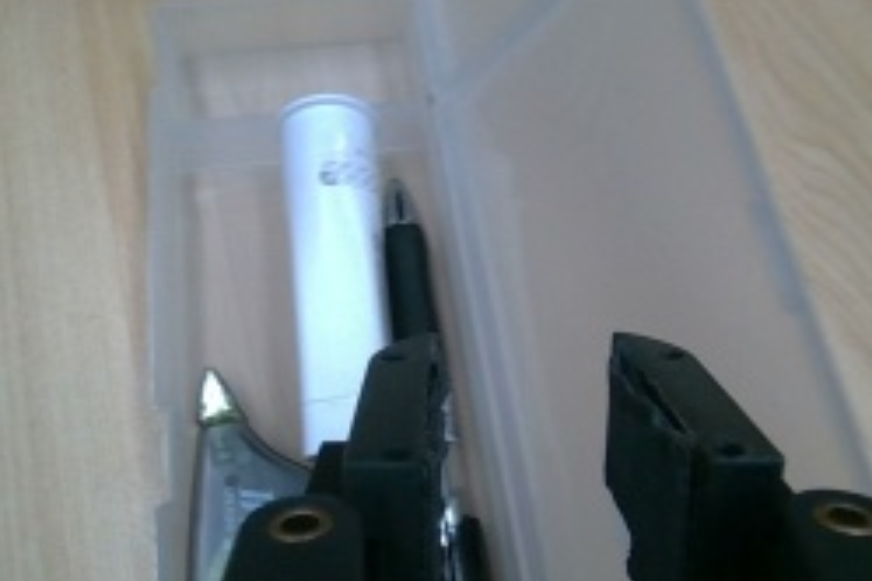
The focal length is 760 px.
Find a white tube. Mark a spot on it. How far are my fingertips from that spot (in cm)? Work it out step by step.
Where the fingertips would meet: at (521, 387), depth ≈ 11.2 cm
White tube: at (330, 173), depth ≈ 19.4 cm
Forward = object depth − fingertip depth = 19.4 − 11.2 = 8.2 cm
Right of the fingertips ≈ -4.2 cm
Down from the fingertips ≈ -5.0 cm
Straight-line distance = √(forward² + right² + down²) = √(8.2² + (-4.2)² + (-5.0)²) = 10.5 cm
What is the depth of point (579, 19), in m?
0.235
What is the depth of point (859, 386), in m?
0.194
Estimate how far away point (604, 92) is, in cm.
22.5
